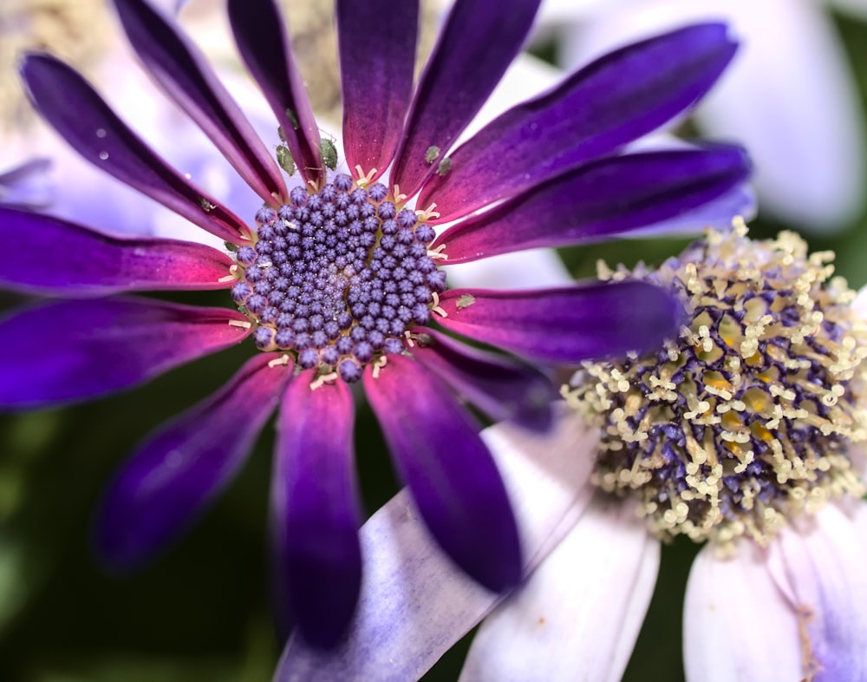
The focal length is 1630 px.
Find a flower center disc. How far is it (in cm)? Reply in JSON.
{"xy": [337, 277], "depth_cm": 9.9}
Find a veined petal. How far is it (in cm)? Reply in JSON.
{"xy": [581, 117], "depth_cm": 9.5}
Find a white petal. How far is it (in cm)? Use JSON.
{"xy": [431, 581], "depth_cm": 9.7}
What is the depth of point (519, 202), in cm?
9.6
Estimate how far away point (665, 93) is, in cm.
9.4
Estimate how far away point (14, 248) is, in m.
0.088
